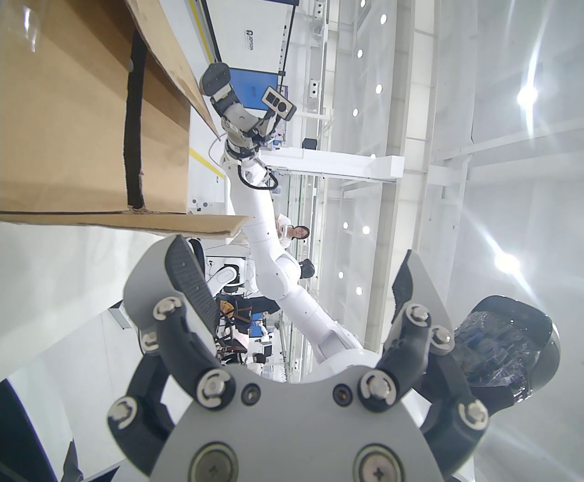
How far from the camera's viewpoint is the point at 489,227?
366.7cm

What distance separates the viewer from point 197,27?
7.664 ft

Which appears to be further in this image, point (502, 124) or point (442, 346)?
point (502, 124)

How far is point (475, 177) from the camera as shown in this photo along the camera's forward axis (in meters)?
3.871

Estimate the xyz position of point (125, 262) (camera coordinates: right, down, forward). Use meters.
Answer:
(-0.369, 0.045, 0.451)

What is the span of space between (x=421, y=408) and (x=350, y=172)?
18.195 feet

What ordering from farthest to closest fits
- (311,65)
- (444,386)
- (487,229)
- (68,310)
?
1. (311,65)
2. (487,229)
3. (68,310)
4. (444,386)

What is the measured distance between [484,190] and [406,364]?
5014 mm

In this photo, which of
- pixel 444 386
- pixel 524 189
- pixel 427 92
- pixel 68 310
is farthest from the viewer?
pixel 427 92

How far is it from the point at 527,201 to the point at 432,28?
405.4cm

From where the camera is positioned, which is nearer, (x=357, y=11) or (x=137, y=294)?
(x=137, y=294)

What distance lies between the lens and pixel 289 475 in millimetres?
46

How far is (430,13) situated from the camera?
4058 millimetres

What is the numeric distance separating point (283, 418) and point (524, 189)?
15.584ft

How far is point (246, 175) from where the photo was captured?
1.604ft

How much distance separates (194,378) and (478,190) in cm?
511.3

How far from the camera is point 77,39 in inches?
5.02

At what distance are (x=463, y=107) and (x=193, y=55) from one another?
15.500 feet

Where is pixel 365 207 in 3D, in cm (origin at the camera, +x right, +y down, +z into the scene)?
(189.3, -94.3, 610.7)

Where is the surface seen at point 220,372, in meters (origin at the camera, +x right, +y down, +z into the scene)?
(-0.023, 0.039, 0.063)

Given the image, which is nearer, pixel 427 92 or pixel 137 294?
pixel 137 294

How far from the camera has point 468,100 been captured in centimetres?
389.4

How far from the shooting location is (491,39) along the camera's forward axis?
10.860 feet
